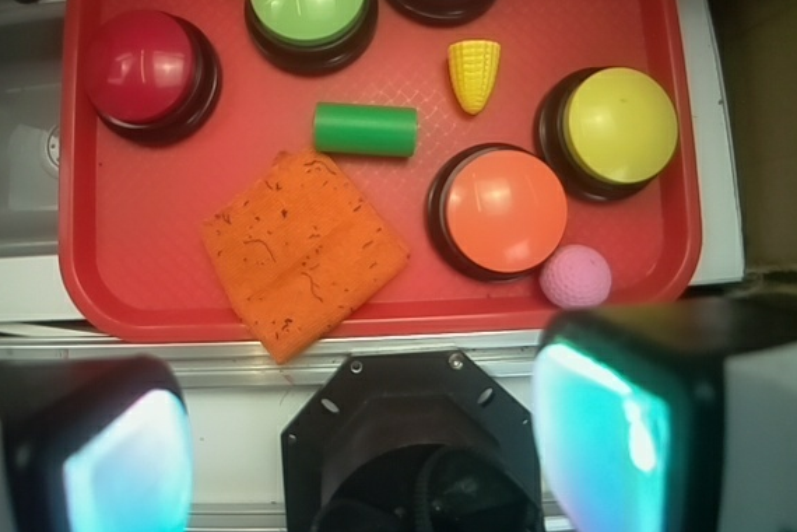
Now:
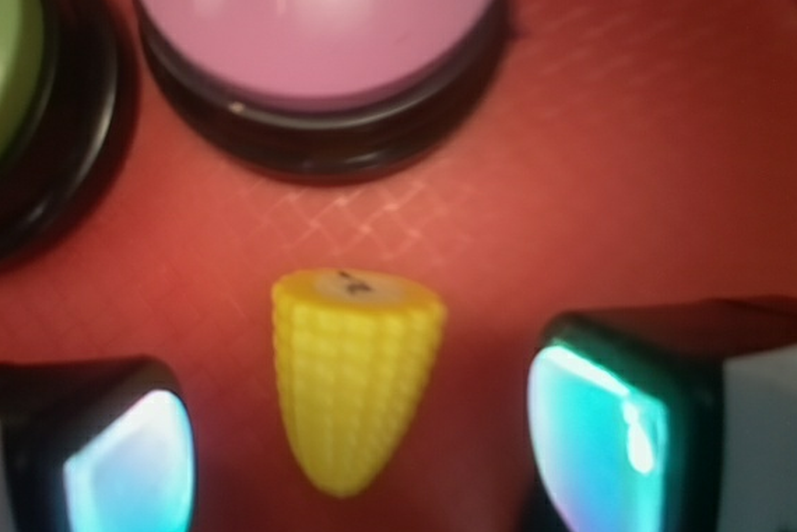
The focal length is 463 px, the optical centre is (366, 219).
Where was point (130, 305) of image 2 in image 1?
[388, 75]
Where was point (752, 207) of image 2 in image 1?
[603, 20]
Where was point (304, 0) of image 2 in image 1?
out of view
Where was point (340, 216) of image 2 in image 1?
[456, 37]
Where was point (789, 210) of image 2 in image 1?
[619, 19]
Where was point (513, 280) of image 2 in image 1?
[518, 52]
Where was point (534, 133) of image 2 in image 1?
[519, 2]
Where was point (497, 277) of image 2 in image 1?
[512, 52]
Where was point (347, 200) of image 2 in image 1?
[457, 32]
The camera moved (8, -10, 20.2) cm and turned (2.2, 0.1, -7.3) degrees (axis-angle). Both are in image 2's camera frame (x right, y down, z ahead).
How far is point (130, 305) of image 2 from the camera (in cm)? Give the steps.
In image 1: (388, 75)
Lens distortion: small
With the camera's turn undone = (388, 75) rotated by (-2.2, -0.1, 7.3) degrees = (404, 98)
Disparity in x = 404 − 130 = 274 px
Pixels from centre = 404 − 366 = 38 px
Depth = (focal length × move right − pixels from centre × move ahead) / disparity = (463 × 8 − 38 × 20.2) / 274 = (3704 − 767.6) / 274 = 2936.4 / 274 = 10.7 cm
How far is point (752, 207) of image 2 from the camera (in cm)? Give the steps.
In image 1: (603, 20)
Lens distortion: too large to triangulate
Depth ≈ 11.0 cm
